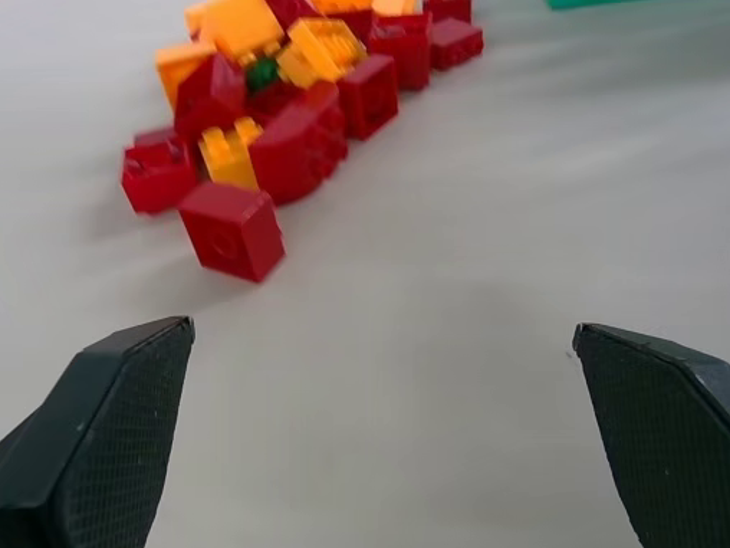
Operator: Tell me how far it is between the green block located at column 263, row 76 and point column 447, row 43. Answer in a sentence.
Robot: The Euclidean distance from the green block located at column 263, row 76 to point column 447, row 43 measures 10.2cm.
Operator: From where this photo was taken, how far away is the green block located at column 263, row 76? Answer in a sentence.
Robot: The camera sees the green block located at column 263, row 76 at a depth of 28.7cm.
Operator: Report the depth value at point column 226, row 23. Answer in a sentence.
Robot: From the viewpoint of this photo, point column 226, row 23 is 28.1cm away.
Operator: Find the distance between point column 155, row 338 and the camera. Answer in a sentence.
Robot: In this image, the depth of point column 155, row 338 is roughly 8.3cm.
Operator: Tell me which of point column 151, row 183 and point column 447, row 43 is more distant from the lens. Answer in a sentence.
Robot: Out of point column 151, row 183 and point column 447, row 43, the one further from the camera is point column 447, row 43.
Operator: How far from point column 119, row 335 is point column 155, row 338? Answer in a sentence.
Robot: The segment joining point column 155, row 338 and point column 119, row 335 has a length of 0.6cm.
